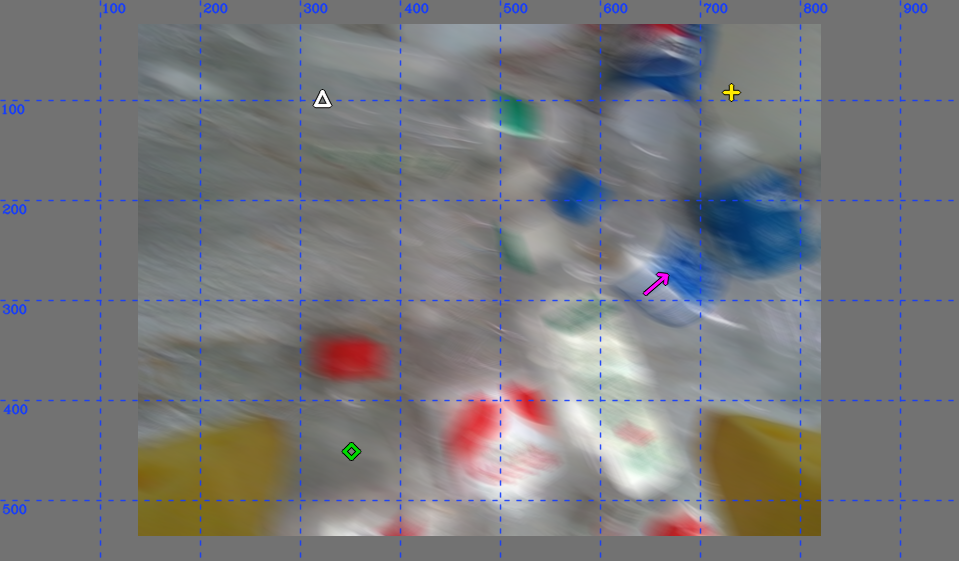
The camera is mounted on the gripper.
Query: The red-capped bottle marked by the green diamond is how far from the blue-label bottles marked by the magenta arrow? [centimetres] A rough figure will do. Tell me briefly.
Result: Roughly 21 centimeters in a straight line.
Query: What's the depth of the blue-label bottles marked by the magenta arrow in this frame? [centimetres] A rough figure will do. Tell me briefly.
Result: 26 centimeters or so.
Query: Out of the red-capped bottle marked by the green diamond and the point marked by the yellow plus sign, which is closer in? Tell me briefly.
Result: The red-capped bottle marked by the green diamond is in front.
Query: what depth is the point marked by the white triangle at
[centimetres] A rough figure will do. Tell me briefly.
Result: Maybe 19 centimeters.
